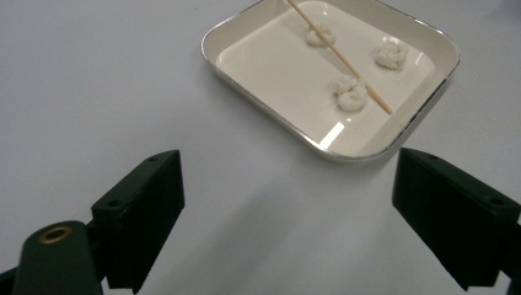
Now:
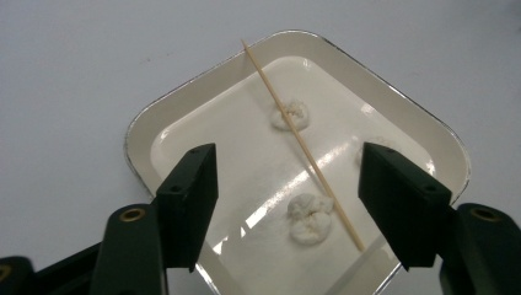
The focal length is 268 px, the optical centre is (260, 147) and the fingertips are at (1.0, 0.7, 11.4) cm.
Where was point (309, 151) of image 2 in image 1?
[342, 56]
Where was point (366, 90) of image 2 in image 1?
[376, 18]
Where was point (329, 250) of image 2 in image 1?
[368, 113]
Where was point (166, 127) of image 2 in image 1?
[224, 49]
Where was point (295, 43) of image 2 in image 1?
out of view
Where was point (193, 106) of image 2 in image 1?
[242, 34]
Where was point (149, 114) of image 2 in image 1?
[213, 35]
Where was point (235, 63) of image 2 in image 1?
[270, 3]
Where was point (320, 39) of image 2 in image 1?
out of view
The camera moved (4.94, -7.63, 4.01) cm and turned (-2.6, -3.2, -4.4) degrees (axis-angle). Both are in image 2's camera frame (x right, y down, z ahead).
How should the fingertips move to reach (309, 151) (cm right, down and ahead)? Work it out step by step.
Same point in image 1: (342, 56)
Lens distortion: small
Without the rotation = (342, 56) rotated by (2.6, 3.2, 4.4) degrees = (368, 48)
Shift in y = 48 − 151 = -103 px
Pixels from centre = 48 − 147 = -99 px
Depth = (focal length × move down − pixels from centre × move ahead) / shift = (268 × (-7.63) − (-99) × 4.01) / (-103) = (-2044.84 − (-396.99)) / (-103) = -1647.85 / (-103) = 16.0 cm
Right of the camera = (x − centre x) × depth / focal length = (309 − 260) × 16.0 / 268 = 2.9 cm
Down from the camera = (y − centre y) × depth / focal length = (151 − 147) × 16.0 / 268 = 0.2 cm
Offset = (right, down, depth) − fingertips = (2.9, 0.2, 16.0) − (1.0, 0.7, 11.4) = (1.9, -0.5, 4.6) cm
If I closed now, would that point be between the fingertips? no
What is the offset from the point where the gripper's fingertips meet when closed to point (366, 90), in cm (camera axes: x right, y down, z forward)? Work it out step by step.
Same point in image 1: (376, 18)
Lens distortion: small
Without the rotation = (376, 18) rotated by (2.6, 3.2, 4.4) degrees = (408, 9)
Shift in y = 9 − 90 = -81 px
Pixels from centre = 9 − 147 = -138 px
Depth = (focal length × move down − pixels from centre × move ahead) / shift = (268 × (-7.63) − (-138) × 4.01) / (-81) = (-2044.84 − (-553.38)) / (-81) = -1491.46 / (-81) = 18.4 cm
Right of the camera = (x − centre x) × depth / focal length = (366 − 260) × 18.4 / 268 = 7.3 cm
Down from the camera = (y − centre y) × depth / focal length = (90 − 147) × 18.4 / 268 = -3.9 cm
Offset = (right, down, depth) − fingertips = (7.3, -3.9, 18.4) − (1.0, 0.7, 11.4) = (6.3, -4.6, 7.0) cm
If I closed now, would that point be between the fingertips? no
